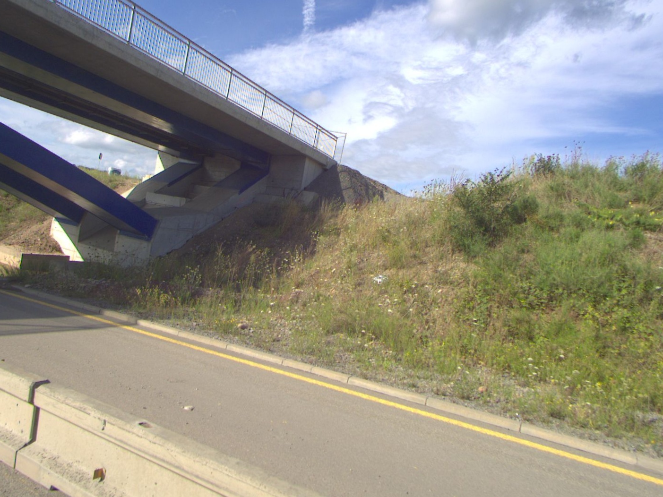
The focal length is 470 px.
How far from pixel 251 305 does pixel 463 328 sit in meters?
4.63

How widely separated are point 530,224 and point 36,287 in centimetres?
1117

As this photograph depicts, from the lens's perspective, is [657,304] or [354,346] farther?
[657,304]

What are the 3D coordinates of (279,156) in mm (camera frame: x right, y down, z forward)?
(-2982, -4959, 26143)

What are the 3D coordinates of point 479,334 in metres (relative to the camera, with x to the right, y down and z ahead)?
(2.74, 1.55, 8.94)

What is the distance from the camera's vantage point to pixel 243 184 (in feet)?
82.0

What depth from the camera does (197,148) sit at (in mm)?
27852

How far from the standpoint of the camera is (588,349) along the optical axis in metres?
7.36

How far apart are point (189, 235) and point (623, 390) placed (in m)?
18.5

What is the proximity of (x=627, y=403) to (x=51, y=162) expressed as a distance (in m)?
16.7

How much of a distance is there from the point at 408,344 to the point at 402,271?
171 inches

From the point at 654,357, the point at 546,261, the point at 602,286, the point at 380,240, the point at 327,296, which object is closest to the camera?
the point at 654,357

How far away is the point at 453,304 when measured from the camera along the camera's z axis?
9685mm

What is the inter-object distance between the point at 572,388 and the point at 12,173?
70.1ft

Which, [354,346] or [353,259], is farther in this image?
[353,259]

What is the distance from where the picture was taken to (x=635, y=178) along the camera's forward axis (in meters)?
12.6

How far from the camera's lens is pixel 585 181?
40.3 ft

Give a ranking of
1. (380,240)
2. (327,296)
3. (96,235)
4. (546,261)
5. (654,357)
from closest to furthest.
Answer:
1. (654,357)
2. (546,261)
3. (327,296)
4. (380,240)
5. (96,235)

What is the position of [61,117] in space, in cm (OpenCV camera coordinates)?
(-1349, -629, 2241)

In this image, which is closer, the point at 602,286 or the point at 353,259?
the point at 602,286

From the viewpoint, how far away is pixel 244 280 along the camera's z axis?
13.3 m

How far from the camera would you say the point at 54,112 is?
21354mm

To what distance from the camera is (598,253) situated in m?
9.78
